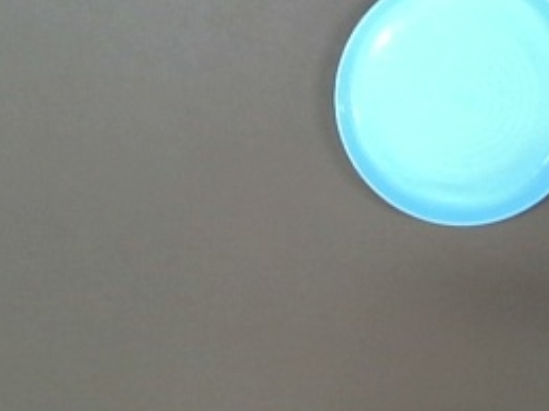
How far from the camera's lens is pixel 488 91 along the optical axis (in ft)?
1.903

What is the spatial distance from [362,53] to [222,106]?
0.374 ft

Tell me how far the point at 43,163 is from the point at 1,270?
0.310 feet

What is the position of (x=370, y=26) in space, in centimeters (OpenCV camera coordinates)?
(7.0, -12.9, 58.1)

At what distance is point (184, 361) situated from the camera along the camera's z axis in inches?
26.22

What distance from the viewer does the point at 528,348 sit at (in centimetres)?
61.6

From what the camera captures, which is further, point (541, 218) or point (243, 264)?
point (243, 264)

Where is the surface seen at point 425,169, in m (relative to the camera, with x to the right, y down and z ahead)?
(0.113, -0.027, 0.600)

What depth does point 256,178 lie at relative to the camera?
63.0cm

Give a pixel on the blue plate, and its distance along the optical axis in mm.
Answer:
(465, 93), 584 mm

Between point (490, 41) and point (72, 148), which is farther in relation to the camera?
point (72, 148)

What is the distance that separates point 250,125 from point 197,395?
22.0cm

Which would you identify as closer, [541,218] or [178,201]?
[541,218]

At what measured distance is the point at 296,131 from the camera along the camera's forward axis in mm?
619

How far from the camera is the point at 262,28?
610mm

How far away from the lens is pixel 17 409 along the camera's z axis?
697 mm

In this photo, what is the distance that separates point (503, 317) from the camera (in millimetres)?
615

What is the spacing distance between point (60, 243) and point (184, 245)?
99mm
